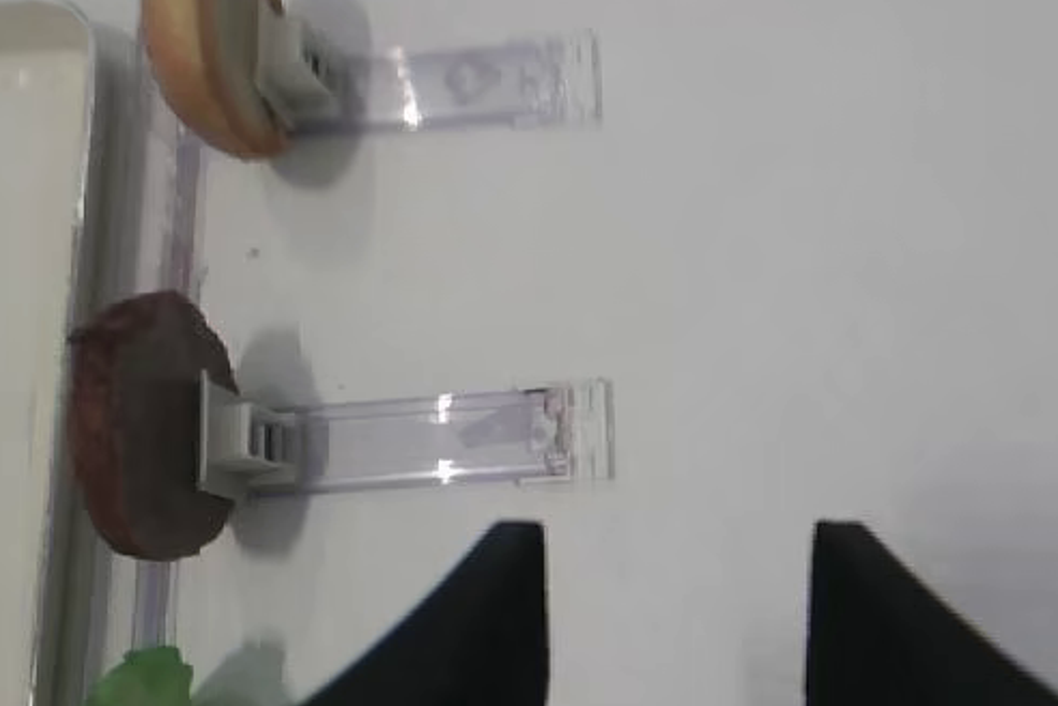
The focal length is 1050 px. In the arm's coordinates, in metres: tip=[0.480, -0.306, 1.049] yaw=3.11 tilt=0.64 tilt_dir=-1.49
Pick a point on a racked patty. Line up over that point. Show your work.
Racked patty: at (143, 427)
Where the gripper would land: (729, 631)
Gap right in the image ≈ -0.179 m
Gap up in the image ≈ 0.059 m
Image right, in the arm's axes = (cos(yaw), sin(yaw)) = (cos(3.11), sin(3.11)) = (-1.000, 0.032)
Image up, in the arm's axes = (-sin(yaw), cos(yaw)) = (-0.032, -1.000)
Move = gap right × image right + gap up × image up = -0.179 × (-1.000, 0.032) + 0.059 × (-0.032, -1.000) = (0.177, -0.065) m
Target = tip + move = (0.480, -0.306) + (0.177, -0.065) = (0.657, -0.371) m
Length of the move = √(0.177² + (-0.065)²) = 0.189 m
Already lined up (within 0.02 m)? 0.189 ≥ 0.02, so no
